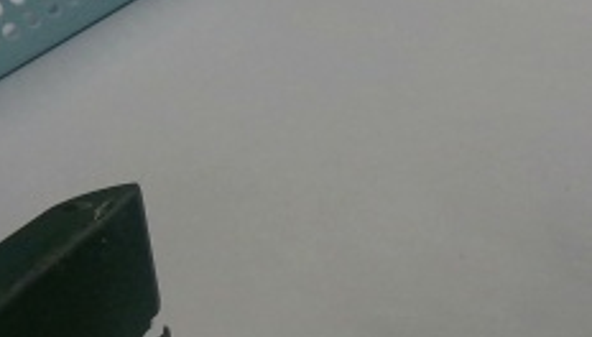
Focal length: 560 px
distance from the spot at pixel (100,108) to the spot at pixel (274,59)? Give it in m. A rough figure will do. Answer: around 0.10 m
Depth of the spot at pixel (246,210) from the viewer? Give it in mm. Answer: around 246 mm
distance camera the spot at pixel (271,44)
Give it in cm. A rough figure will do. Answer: around 35 cm
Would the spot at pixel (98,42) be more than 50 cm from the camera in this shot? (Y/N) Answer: N
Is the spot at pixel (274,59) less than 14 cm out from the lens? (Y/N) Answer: N
